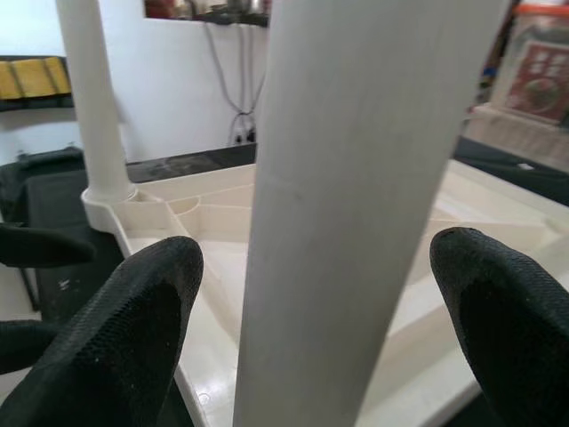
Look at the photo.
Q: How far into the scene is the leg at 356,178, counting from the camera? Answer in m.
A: 0.056 m
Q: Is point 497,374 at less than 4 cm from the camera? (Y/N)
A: N
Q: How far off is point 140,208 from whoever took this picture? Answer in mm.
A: 358 mm
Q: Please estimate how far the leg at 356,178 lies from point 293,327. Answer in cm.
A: 3.2 cm
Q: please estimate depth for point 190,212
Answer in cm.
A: 35.6 cm
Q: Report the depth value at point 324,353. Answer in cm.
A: 7.3 cm
